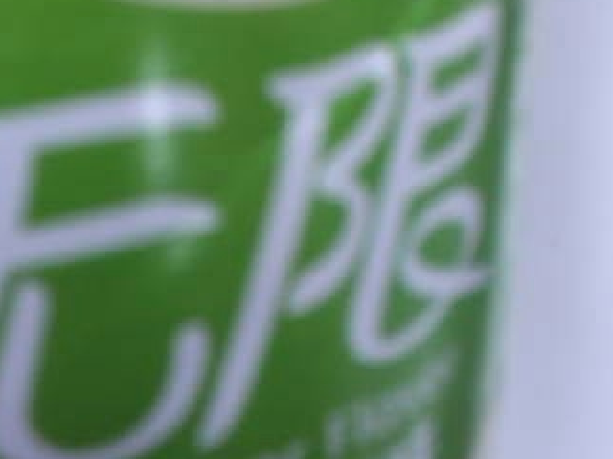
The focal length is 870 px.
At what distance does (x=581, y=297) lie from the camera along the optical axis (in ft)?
0.928

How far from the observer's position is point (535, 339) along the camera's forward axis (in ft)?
0.939

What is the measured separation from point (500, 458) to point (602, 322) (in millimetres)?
53

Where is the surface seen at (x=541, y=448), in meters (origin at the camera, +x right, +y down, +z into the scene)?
(0.072, 0.067, 0.284)

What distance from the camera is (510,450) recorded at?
287 mm

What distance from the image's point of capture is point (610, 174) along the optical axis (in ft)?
0.928

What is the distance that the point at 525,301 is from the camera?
0.288 meters

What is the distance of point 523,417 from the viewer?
286mm

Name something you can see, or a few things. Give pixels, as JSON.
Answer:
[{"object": "tub", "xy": [96, 161]}]

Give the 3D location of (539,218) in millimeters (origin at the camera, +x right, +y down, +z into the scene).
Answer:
(75, -4, 288)

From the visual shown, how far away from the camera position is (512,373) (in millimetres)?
287

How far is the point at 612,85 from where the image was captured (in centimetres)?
28.4
